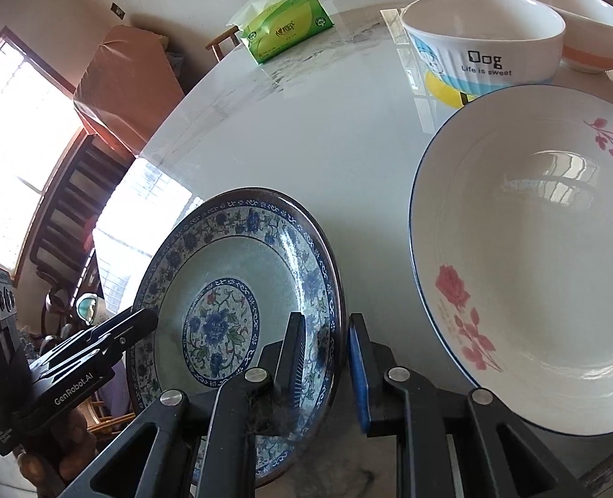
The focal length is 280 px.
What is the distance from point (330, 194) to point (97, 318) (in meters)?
1.87

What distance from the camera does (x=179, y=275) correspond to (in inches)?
8.15

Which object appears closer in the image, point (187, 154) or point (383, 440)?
point (383, 440)

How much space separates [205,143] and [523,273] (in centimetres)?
34.3

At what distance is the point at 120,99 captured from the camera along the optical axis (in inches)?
58.19

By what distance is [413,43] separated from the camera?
13.1cm

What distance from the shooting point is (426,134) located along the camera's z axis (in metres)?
0.15

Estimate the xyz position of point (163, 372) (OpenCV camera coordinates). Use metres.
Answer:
(-0.111, 0.094, 0.179)

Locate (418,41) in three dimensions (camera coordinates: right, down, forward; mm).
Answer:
(64, -124, 121)

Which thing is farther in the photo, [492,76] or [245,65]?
[245,65]

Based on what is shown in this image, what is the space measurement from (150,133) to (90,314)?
1.34 m

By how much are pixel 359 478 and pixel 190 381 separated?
4.95 inches

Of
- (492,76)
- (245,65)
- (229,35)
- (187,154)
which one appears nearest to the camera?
(492,76)

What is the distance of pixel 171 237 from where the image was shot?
0.21 meters

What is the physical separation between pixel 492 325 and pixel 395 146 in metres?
0.12

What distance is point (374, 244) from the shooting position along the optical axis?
0.470 ft

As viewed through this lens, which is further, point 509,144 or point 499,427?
point 509,144

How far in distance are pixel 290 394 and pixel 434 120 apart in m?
0.18

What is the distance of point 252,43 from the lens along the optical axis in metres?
0.33

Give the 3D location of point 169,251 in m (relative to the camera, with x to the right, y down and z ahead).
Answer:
(-0.114, 0.002, 0.213)

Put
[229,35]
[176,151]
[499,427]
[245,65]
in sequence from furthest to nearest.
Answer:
[229,35]
[245,65]
[176,151]
[499,427]

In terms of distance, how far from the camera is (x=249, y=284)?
17.0 cm

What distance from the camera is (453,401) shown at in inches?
2.52
